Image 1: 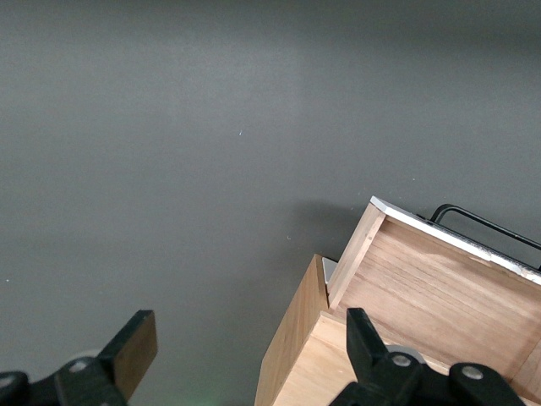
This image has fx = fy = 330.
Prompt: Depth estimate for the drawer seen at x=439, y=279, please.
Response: 18.4 inches

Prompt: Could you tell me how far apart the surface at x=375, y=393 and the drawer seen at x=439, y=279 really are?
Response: 17.4 inches

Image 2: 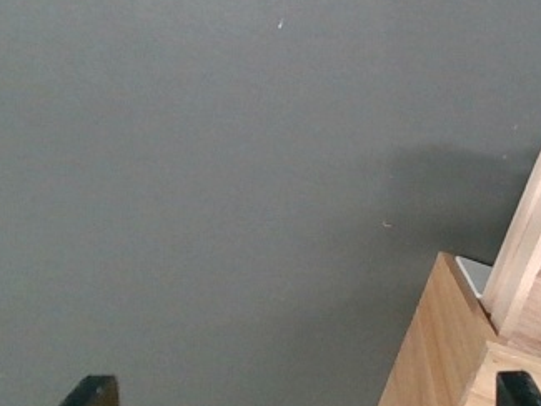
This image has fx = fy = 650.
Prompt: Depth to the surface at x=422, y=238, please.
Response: 23.4 inches

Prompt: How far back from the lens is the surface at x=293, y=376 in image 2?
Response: 25.2 inches

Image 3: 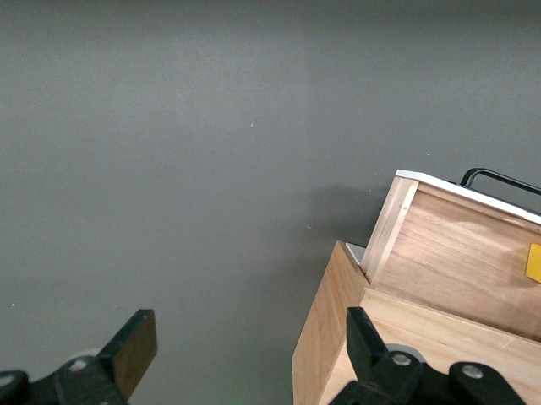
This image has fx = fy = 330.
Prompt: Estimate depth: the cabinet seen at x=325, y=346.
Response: 18.4 inches

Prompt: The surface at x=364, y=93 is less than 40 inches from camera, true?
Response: Yes

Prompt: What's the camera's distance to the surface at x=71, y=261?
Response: 24.2 inches

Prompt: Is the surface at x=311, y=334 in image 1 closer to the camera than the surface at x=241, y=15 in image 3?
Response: Yes

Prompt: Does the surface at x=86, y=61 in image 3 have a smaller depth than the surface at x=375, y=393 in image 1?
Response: No

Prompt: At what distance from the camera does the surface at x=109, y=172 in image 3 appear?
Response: 22.8 inches

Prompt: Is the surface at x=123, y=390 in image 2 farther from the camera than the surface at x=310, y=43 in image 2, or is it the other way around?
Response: The surface at x=123, y=390 in image 2

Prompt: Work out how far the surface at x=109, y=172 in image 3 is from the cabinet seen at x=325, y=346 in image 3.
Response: 18.3 inches

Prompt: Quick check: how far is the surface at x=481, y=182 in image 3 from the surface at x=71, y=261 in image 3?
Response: 30.0 inches

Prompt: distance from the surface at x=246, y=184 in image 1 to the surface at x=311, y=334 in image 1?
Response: 11.2 inches

